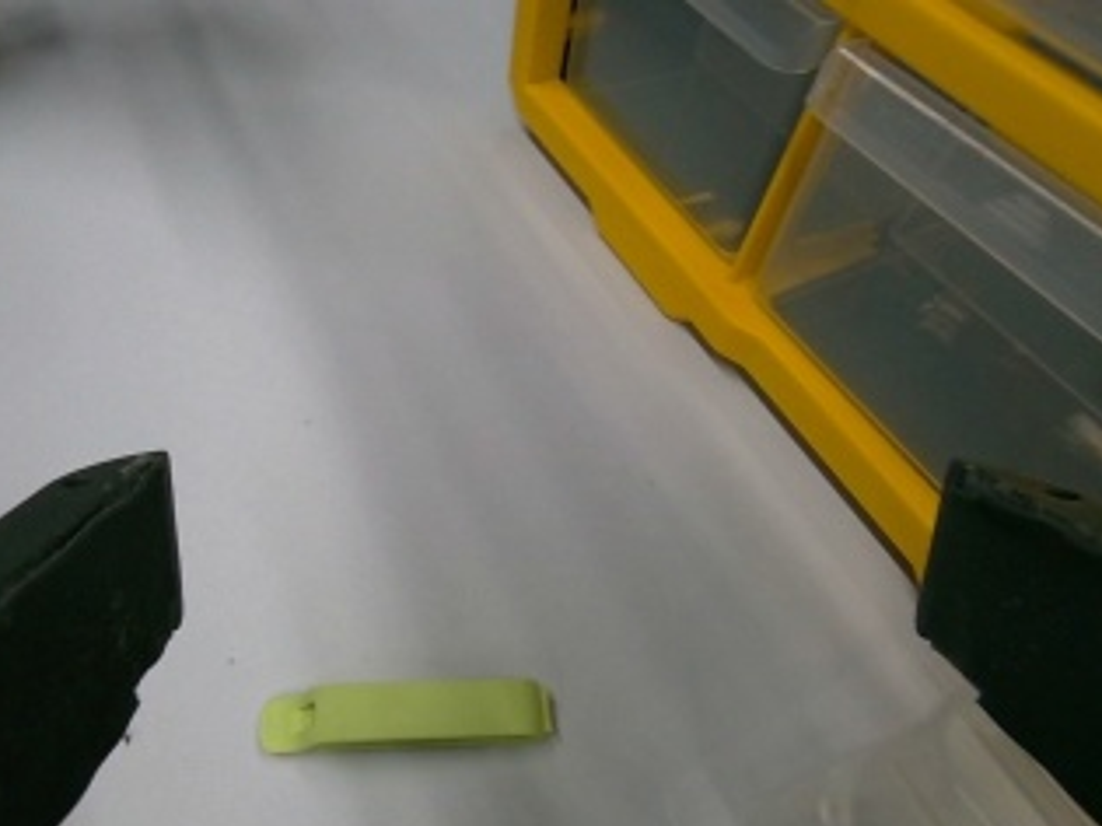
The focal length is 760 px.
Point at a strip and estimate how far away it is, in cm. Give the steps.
Location: (407, 715)
Edge pixels: (259, 722), (556, 705)
Size in pixels = √((556 − 259)² + (722 − 705)²) = 297 px
Physical size ≈ 7.0 cm
Depth = focal length × physical size ÷ size in pixels = 760 × 7.0 ÷ 297 = 17.9 cm
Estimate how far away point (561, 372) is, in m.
0.247
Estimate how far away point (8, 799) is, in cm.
6.1
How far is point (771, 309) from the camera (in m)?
0.232
